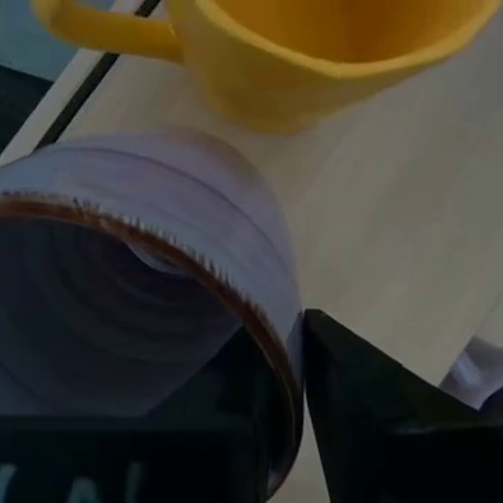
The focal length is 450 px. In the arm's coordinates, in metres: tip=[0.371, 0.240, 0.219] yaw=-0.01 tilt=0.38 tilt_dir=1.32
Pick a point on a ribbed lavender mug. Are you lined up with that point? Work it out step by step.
Ribbed lavender mug: at (53, 292)
Where the gripper would land: (261, 305)
Offset right in the image ≈ -0.065 m
Offset up in the image ≈ 0.009 m
Image right, in the arm's axes = (cos(yaw), sin(yaw)) = (cos(-0.01), sin(-0.01)) = (1.000, -0.010)
Image up, in the arm's axes = (-sin(yaw), cos(yaw)) = (0.010, 1.000)
Move = offset right × image right + offset up × image up = -0.065 × (1.000, -0.010) + 0.009 × (0.010, 1.000) = (-0.065, 0.010) m
New position = tip + move = (0.371, 0.240) + (-0.065, 0.010) = (0.306, 0.250) m
Distance to move = √((-0.065)² + 0.010²) = 0.066 m
Lined up (within 0.02 m)? 0.066 ≥ 0.02, so no
